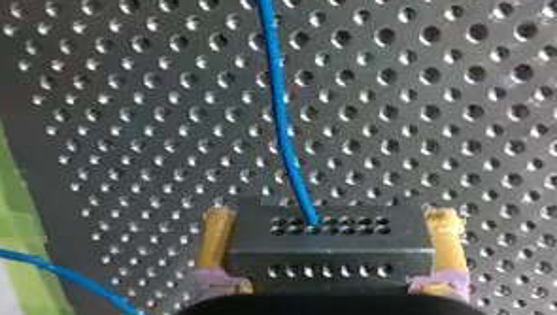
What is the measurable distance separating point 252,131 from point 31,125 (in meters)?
0.13

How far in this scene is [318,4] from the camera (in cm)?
25.1

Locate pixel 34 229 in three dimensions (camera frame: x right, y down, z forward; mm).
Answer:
(-157, 46, 386)

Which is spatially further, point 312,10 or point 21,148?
point 21,148

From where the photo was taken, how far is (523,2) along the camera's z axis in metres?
0.23

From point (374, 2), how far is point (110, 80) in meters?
0.14

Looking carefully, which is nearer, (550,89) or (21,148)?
(550,89)

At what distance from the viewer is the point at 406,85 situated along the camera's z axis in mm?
263

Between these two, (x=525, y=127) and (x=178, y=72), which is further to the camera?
(x=178, y=72)

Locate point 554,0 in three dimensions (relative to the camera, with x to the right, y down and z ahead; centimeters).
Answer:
(11.5, -6.5, 22.8)

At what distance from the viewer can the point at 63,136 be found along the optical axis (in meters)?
0.33

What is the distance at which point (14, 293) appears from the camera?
1.425ft

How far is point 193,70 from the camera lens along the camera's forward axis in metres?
0.29

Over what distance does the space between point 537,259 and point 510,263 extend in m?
0.01

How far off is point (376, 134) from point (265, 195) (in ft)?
0.25

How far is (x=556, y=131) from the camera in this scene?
0.26 metres

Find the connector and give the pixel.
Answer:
(329, 255)

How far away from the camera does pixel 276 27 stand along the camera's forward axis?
10.37 inches
